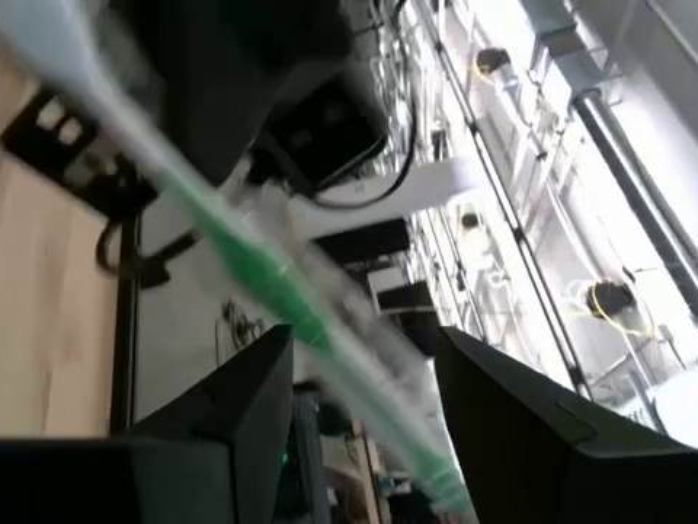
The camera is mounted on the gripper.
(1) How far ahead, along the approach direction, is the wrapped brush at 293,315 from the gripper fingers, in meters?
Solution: 0.007 meters
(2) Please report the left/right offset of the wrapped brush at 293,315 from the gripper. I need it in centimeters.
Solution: 1.7 centimeters to the left
